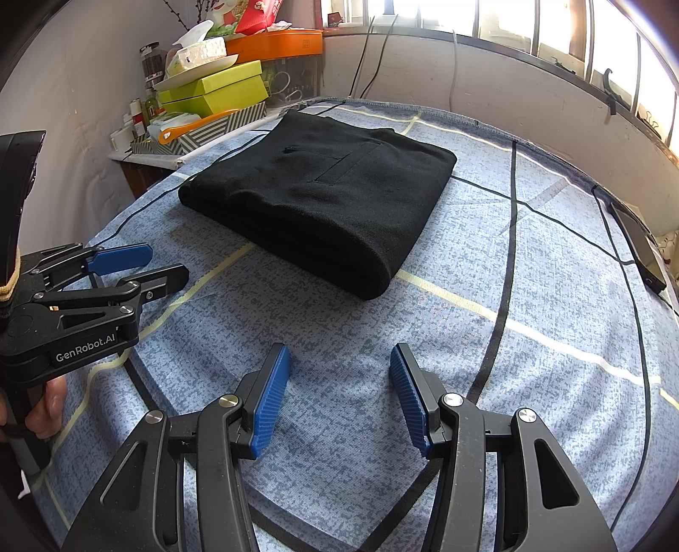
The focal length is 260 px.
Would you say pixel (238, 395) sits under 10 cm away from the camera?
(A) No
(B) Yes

B

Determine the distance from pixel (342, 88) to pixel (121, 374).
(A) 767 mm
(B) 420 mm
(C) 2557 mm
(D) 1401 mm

A

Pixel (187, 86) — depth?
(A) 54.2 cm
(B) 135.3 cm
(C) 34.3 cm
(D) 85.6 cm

C

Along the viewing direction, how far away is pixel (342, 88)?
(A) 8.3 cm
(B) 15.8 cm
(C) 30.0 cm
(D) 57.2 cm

D

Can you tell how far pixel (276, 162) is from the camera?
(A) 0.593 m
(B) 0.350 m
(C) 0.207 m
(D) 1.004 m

C

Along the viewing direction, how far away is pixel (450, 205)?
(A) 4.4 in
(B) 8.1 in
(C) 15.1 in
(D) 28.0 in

B

